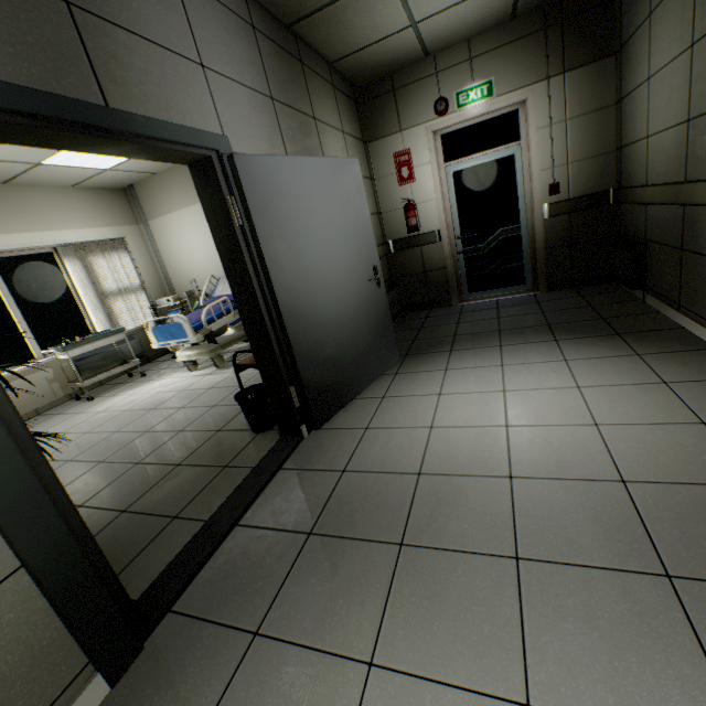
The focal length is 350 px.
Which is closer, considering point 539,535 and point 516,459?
point 539,535

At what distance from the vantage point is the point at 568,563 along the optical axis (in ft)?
4.62

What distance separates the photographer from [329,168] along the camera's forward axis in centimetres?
294

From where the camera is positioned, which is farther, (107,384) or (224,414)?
(107,384)

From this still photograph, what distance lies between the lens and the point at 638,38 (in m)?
3.38

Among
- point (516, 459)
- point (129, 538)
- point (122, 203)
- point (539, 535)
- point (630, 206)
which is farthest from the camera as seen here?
point (122, 203)

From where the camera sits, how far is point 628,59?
3652 mm

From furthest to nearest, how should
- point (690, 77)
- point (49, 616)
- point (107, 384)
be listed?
point (107, 384) → point (690, 77) → point (49, 616)

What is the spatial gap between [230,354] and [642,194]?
19.2 ft

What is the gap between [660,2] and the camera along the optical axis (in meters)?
2.93

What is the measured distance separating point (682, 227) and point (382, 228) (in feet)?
11.4

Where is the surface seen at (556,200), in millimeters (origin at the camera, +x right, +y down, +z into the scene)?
(2691, -2020, 4668)

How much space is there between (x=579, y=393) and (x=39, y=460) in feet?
9.82

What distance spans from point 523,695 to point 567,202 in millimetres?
5160

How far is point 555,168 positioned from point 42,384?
7.96 metres

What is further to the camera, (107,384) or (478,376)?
(107,384)

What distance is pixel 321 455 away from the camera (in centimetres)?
254

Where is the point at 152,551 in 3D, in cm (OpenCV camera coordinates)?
(-115, 114, 203)

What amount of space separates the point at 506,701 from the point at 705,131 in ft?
11.9

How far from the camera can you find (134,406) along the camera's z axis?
4633mm

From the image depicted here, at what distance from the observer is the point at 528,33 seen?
4.16 meters

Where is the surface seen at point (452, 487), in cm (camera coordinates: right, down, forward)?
(55, 74, 194)

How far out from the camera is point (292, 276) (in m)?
2.61
